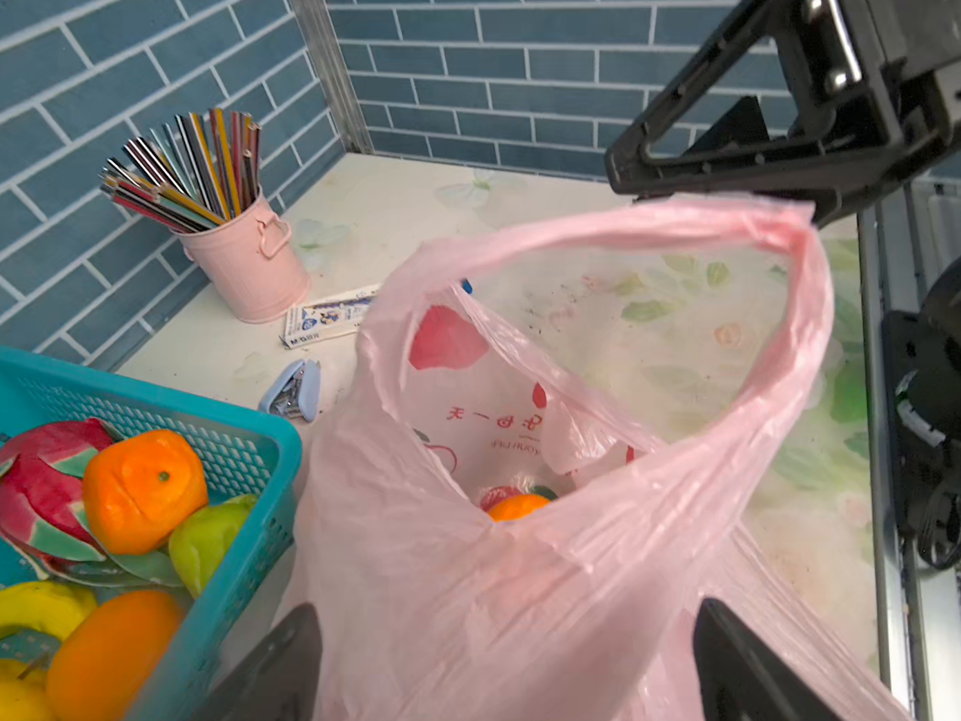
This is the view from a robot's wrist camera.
**Filling the blank in 'the green fruit at x=201, y=537 is to the ___ of the banana', which word makes it true, right or left?**
right

**If the robot must leave behind whichever item appears nearer the bottom of the photo, which of the banana or the orange at x=142, y=489 does it take?**
the orange

**If the image were rotated 180 degrees, which side of the banana would the green fruit at x=201, y=537 be on, left or right?**
left

**Going from the top of the image toward the bottom, which do you get to later: the banana or the orange at x=142, y=489?**
the banana

**Camera's-eye view: which sideways move, left or right, would carry the gripper clear of the orange at x=142, y=489?**
right

